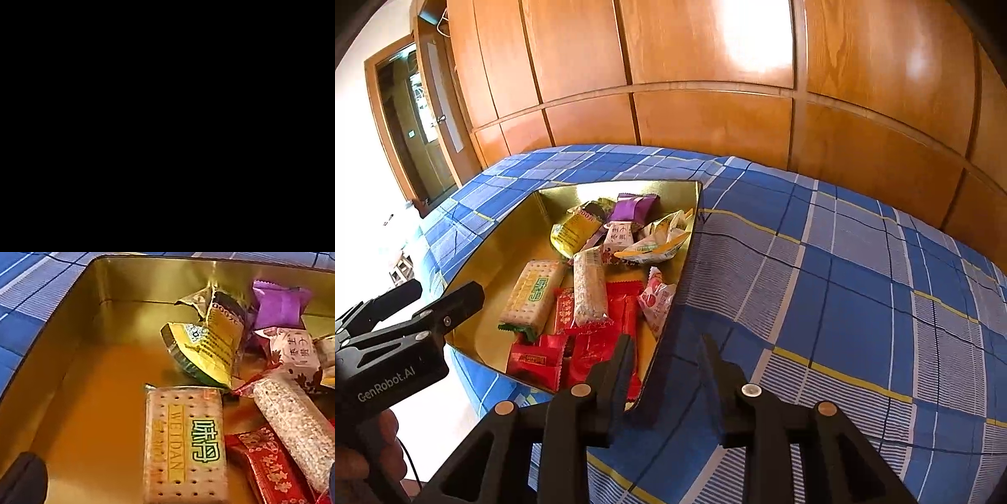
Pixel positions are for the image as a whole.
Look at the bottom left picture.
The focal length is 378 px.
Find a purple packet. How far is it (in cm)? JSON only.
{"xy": [280, 305], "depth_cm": 31.7}
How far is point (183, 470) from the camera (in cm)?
21.0
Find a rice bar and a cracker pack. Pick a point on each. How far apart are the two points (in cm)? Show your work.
Rice bar: pixel (298, 427), depth: about 21.5 cm
Cracker pack: pixel (186, 450), depth: about 22.0 cm
Gap in the image plane: about 6.8 cm
Depth gap = 22.0 - 21.5 = 0.5 cm
Total distance = sqrt(gap in the image plane^2 + depth gap^2) = sqrt(6.8^2 + 0.5^2) = 6.8 cm
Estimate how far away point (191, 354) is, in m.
0.27
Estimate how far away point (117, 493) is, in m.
0.22
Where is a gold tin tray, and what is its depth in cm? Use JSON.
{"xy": [80, 412], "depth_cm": 27.0}
